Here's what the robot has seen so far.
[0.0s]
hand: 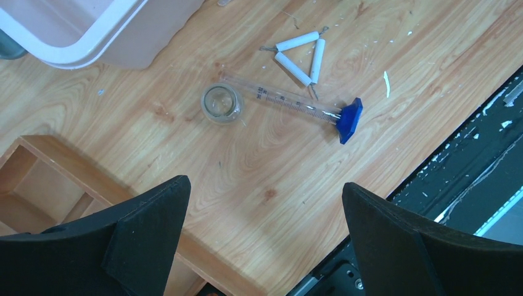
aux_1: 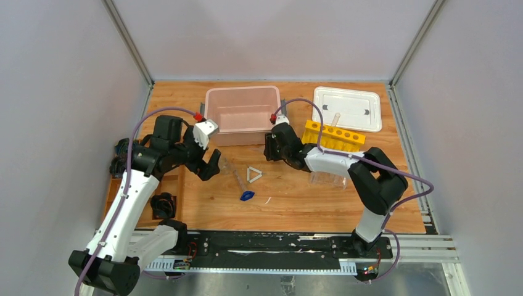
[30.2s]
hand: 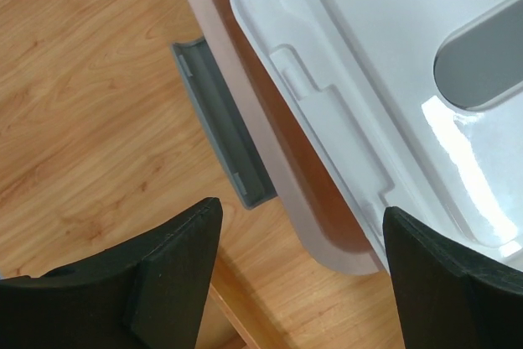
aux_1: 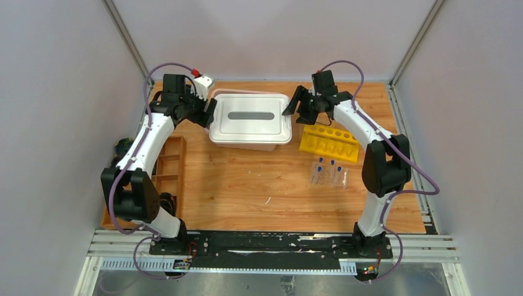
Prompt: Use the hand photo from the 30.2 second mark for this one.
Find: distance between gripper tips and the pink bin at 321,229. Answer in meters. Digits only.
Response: 0.038

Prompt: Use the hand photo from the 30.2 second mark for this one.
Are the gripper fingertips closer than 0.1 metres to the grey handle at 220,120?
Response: yes

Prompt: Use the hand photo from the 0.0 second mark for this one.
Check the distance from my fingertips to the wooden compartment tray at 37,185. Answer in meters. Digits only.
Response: 0.337

